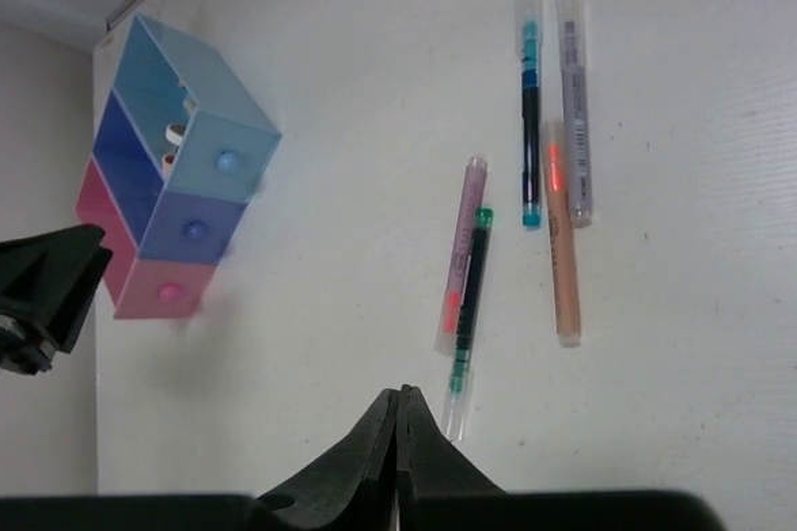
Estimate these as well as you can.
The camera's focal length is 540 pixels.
Can you confirm the jaws are lined up with the orange pen at 568,306 to within 5cm?
No.
Would moving the gripper 9.9cm in its pointing direction leave it still before the pink pen at 477,169?
Yes.
How much approach distance remains between the fingertips and the blue pen at 528,60? Report lengths in centimeters. Roughly is fine.
Approximately 22cm.
Determine if the end effector, advanced 8cm along its pointing direction, would still be short of the orange pen at 568,306.
Yes.
left/right distance from the fingertips to the green pen at 459,380
Report lengths in centimeters. Roughly is fine.
Right: 3cm.
How far to go forward till I'm level with the grey pen at 579,169? Report lengths in centimeters. Roughly is fine.
Approximately 16cm.
